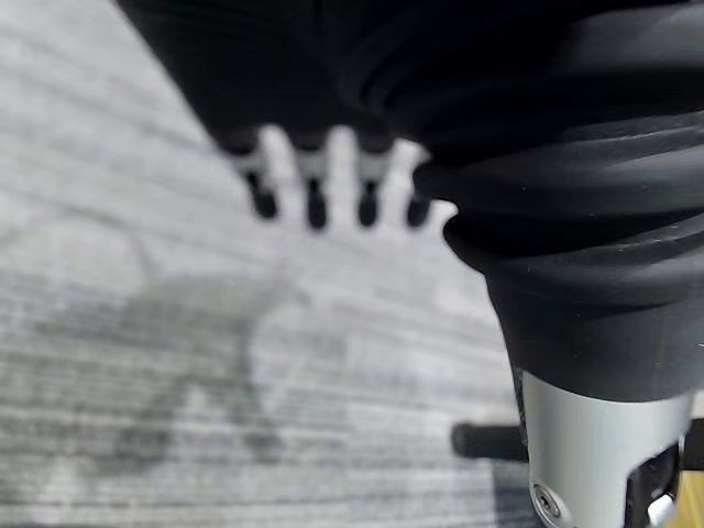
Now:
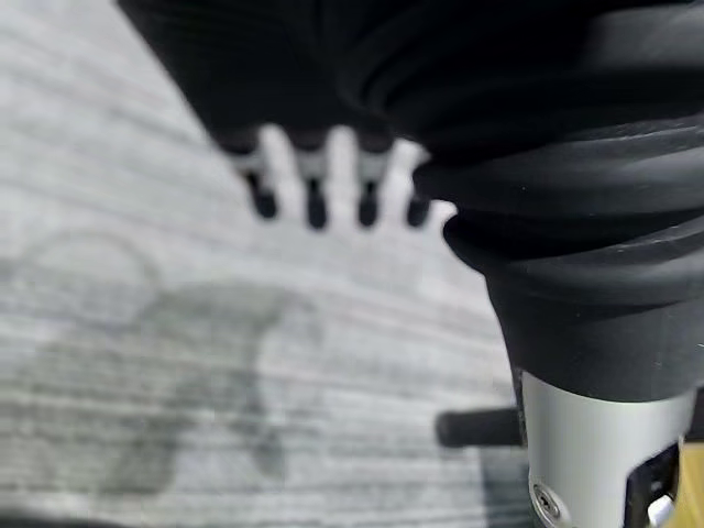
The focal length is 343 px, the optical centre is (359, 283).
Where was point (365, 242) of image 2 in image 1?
[385, 254]
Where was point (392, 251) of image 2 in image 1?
[410, 262]
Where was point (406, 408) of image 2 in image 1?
[424, 420]
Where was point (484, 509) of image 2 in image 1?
[496, 516]
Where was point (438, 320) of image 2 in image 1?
[454, 331]
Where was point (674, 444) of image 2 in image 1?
on the gripper
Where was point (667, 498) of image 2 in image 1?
on the gripper
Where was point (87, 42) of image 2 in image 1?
[118, 53]
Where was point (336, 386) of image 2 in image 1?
[358, 399]
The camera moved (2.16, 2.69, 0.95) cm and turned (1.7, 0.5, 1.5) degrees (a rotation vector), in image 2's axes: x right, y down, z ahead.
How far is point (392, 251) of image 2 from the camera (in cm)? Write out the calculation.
Match in image 1: (410, 262)
Lens distortion: small
Without the rotation = (410, 262) rotated by (-1.7, -0.5, -1.5) degrees = (406, 271)
Shift in y = 271 - 251 = 20 px
Pixels from centre = 271 - 283 = -12 px
Depth = (focal length * move down - pixels from centre * move ahead) / shift = (343 * 2.69 - (-12) * 0.95) / 20 = (922.67 - (-11.4)) / 20 = 934.07 / 20 = 46.7 cm
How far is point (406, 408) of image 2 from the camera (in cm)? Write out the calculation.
Match in image 1: (424, 420)
Lens distortion: small
Without the rotation = (424, 420) rotated by (-1.7, -0.5, -1.5) degrees = (425, 430)
Shift in y = 430 - 408 = 22 px
Pixels from centre = 430 - 283 = 147 px
Depth = (focal length * move down - pixels from centre * move ahead) / shift = (343 * 2.69 - 147 * 0.95) / 22 = (922.67 - 139.65) / 22 = 783.02 / 22 = 35.6 cm
